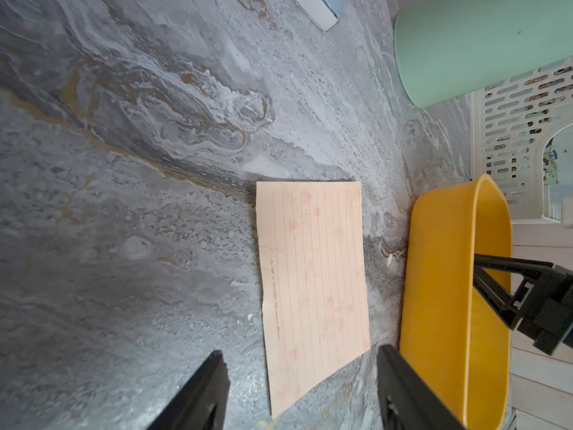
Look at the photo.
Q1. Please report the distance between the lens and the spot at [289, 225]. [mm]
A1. 159mm

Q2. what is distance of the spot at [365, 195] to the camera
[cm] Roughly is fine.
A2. 21cm

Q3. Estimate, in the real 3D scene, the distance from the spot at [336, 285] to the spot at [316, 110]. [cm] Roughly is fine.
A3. 12cm

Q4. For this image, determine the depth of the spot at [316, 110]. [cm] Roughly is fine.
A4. 18cm

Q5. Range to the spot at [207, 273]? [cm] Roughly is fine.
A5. 13cm

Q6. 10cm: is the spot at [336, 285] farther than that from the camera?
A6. yes

